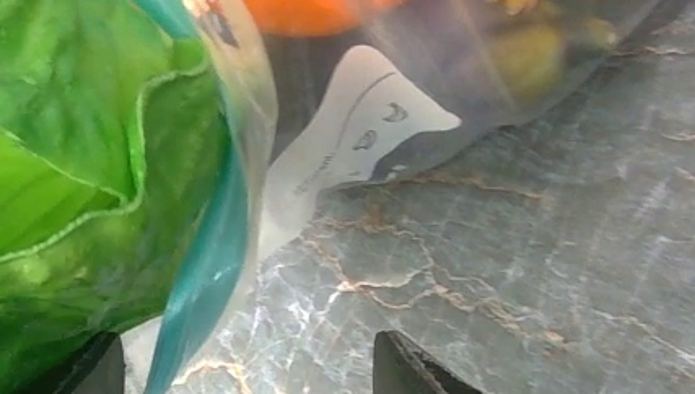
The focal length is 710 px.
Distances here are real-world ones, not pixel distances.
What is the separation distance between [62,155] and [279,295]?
19.2 cm

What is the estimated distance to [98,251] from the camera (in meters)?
0.107

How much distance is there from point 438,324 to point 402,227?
4.1cm

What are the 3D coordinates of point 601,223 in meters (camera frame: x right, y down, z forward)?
(0.071, 0.008, 0.211)

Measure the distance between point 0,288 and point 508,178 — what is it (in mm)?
173

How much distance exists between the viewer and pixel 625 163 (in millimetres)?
213

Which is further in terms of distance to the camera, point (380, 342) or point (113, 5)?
point (380, 342)

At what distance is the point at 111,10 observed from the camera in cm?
11.8

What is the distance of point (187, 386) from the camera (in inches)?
12.03

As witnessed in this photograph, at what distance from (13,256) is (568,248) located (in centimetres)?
16.3

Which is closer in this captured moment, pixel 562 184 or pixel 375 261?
pixel 562 184

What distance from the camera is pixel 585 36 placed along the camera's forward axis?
211 millimetres

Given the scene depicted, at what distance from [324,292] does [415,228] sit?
4.5 cm

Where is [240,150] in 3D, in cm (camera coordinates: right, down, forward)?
(-2.1, -0.9, 13.8)

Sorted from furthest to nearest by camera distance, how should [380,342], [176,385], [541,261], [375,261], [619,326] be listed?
[176,385] → [375,261] → [541,261] → [619,326] → [380,342]

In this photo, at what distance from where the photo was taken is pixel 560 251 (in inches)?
8.52

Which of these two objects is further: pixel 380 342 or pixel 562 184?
pixel 562 184

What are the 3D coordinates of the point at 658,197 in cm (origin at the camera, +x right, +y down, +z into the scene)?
(8.3, 0.1, 20.4)

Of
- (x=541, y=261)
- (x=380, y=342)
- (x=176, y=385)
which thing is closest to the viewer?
(x=380, y=342)

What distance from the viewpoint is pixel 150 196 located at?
0.116 m

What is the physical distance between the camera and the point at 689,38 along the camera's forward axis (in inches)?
8.48

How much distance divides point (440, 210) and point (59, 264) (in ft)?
0.542

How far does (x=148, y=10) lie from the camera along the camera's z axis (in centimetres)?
12.5
